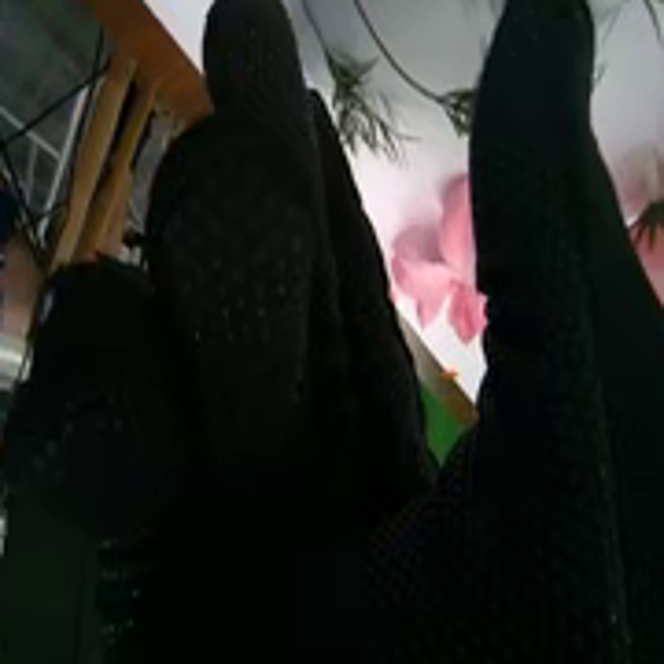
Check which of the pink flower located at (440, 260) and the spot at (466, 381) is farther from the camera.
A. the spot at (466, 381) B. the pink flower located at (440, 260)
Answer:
A
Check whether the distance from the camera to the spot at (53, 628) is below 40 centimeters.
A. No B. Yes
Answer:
A
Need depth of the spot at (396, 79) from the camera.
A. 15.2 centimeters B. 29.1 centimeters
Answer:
A
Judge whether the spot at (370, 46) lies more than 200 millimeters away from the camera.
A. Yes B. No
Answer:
B
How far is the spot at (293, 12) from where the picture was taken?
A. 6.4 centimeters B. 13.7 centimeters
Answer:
B
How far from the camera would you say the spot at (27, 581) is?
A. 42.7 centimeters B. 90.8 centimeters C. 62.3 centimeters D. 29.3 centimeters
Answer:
C
